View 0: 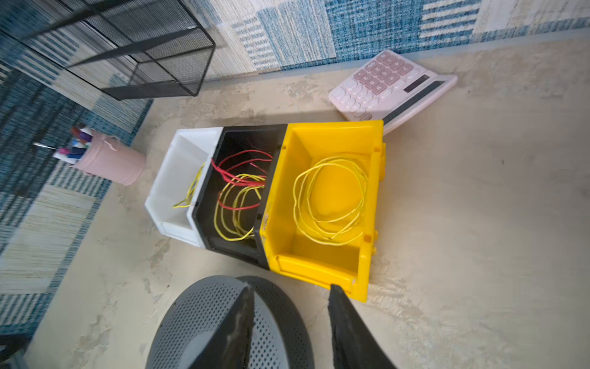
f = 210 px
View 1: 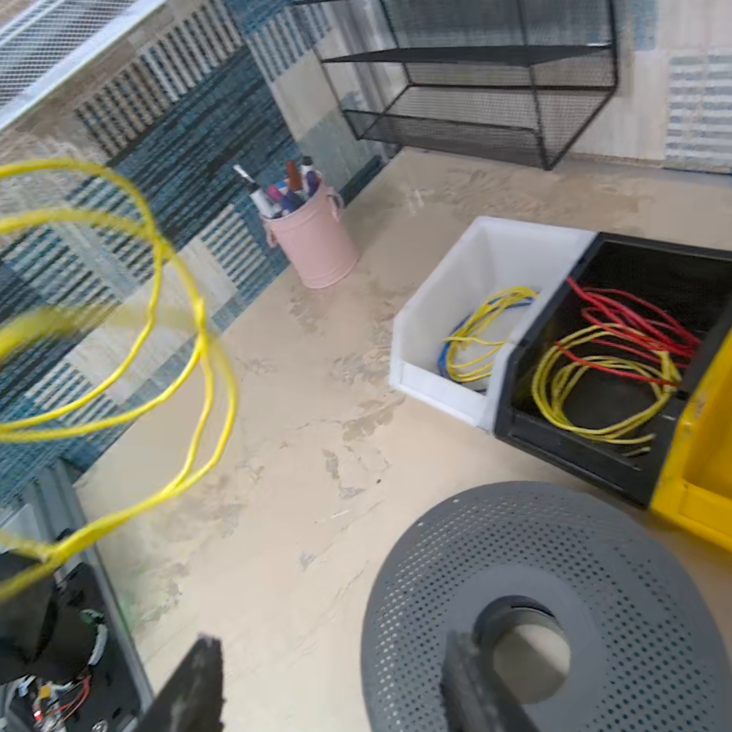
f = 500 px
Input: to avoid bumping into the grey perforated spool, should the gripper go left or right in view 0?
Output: Right.
